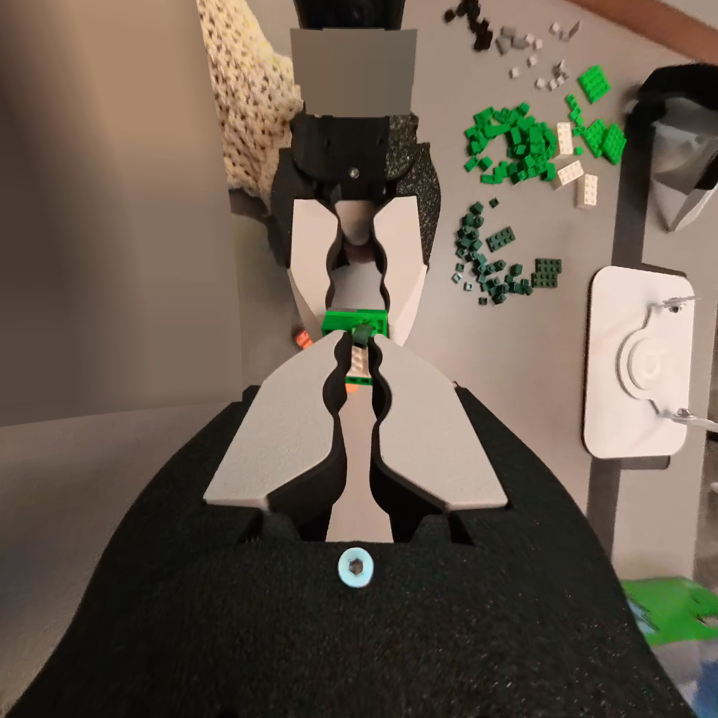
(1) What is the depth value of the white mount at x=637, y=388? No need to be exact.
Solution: 36 cm.
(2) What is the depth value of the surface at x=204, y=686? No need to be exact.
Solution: 4 cm.
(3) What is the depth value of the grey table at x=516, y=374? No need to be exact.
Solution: 33 cm.
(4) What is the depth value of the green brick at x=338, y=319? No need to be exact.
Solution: 15 cm.
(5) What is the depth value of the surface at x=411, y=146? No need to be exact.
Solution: 17 cm.
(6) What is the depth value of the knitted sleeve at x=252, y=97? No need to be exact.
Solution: 20 cm.
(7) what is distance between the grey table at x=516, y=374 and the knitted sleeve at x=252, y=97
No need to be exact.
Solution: 33 cm.
